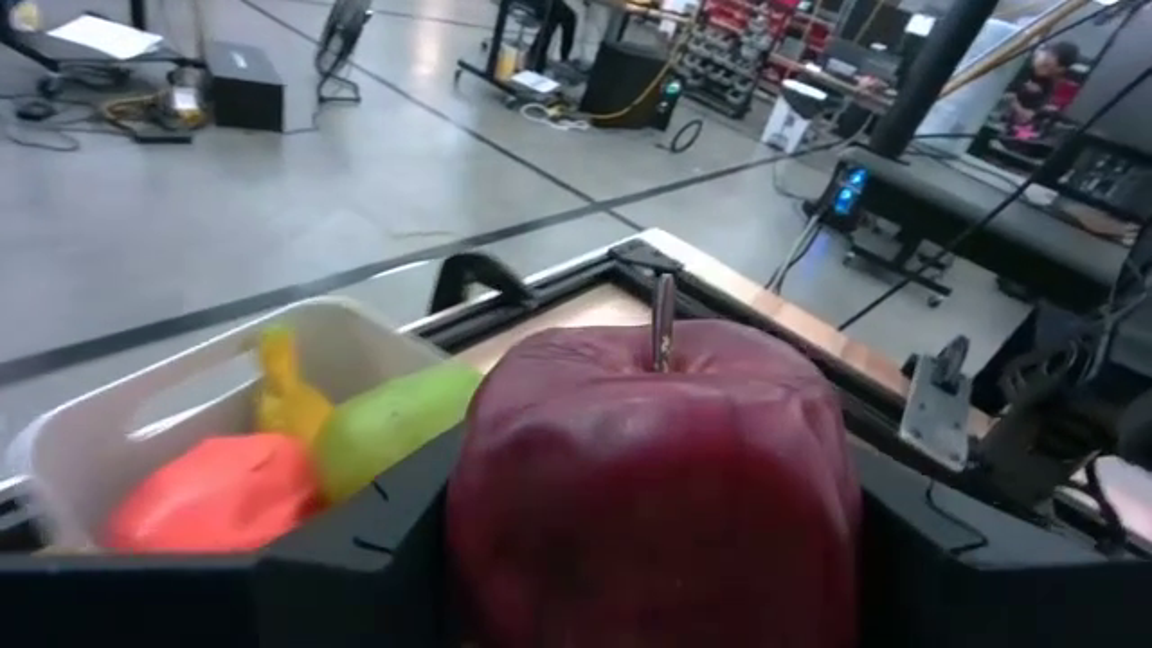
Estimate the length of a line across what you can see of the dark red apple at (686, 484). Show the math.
True size ≈ 4.9 cm
Endpoints: (450, 484), (855, 484)
Size in pixels = 855 − 450 = 405 px
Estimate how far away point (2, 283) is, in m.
1.48
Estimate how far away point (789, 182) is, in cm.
442.5
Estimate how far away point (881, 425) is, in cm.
46.8
